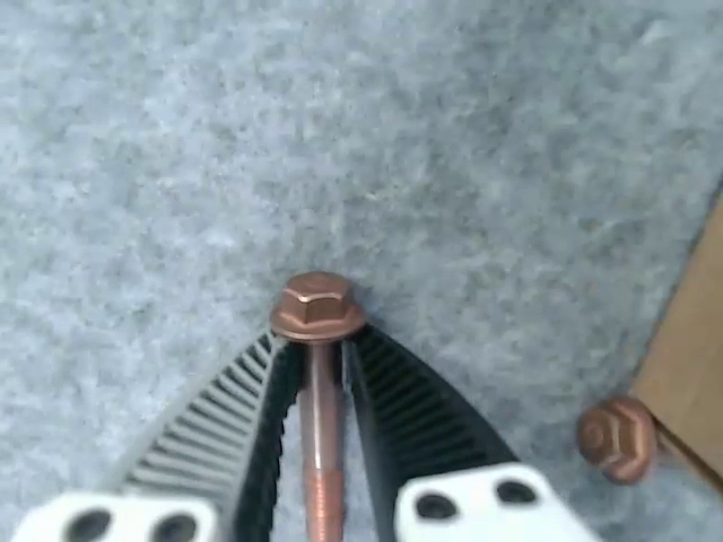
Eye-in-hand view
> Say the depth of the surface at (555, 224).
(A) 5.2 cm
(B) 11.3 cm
B
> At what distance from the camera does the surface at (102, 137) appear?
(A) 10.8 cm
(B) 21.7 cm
A
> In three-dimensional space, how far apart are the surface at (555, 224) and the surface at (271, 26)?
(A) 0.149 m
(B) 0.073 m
B
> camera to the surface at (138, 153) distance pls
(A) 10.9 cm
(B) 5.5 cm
A
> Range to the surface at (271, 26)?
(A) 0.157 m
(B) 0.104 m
B
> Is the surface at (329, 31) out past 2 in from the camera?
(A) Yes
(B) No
A
